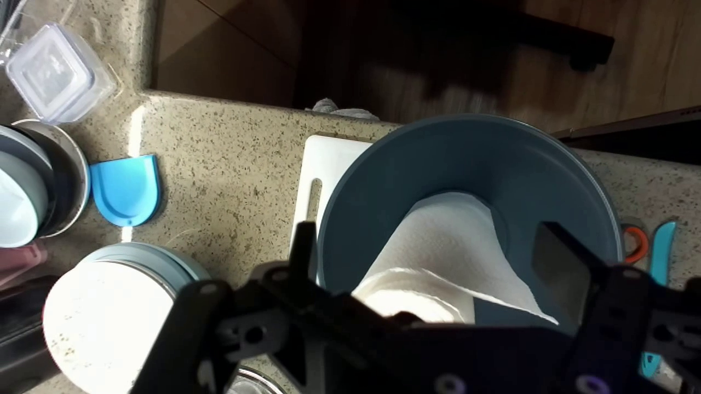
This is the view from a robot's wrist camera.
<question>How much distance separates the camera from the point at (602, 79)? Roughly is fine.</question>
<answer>about 125 cm</answer>
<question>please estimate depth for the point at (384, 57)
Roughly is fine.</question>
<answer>about 135 cm</answer>
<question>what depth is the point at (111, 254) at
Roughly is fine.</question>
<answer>about 49 cm</answer>
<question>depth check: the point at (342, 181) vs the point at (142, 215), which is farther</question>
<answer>the point at (142, 215)</answer>
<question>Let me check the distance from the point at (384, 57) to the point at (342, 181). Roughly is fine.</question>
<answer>about 105 cm</answer>
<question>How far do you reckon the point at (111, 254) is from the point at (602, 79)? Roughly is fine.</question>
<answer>about 139 cm</answer>
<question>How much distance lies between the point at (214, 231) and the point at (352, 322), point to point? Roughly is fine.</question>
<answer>about 54 cm</answer>
